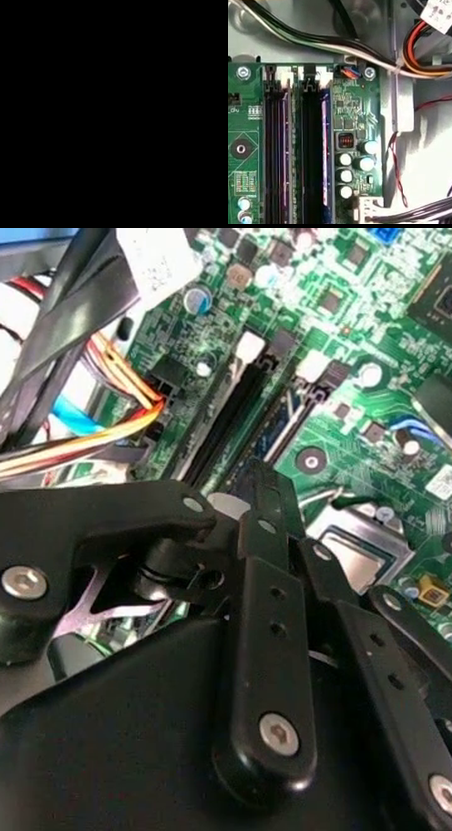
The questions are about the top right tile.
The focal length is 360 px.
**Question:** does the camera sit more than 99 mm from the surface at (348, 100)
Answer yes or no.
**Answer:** yes

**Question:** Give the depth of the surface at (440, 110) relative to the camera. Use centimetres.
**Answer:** Maybe 24.2 cm.

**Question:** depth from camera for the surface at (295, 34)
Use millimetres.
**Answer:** 208 mm, roughly.

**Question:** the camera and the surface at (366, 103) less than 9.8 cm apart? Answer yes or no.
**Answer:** no

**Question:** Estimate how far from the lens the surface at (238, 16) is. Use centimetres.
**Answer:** Around 21.9 cm.

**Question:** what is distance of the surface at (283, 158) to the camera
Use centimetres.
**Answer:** The depth is 19.8 cm.

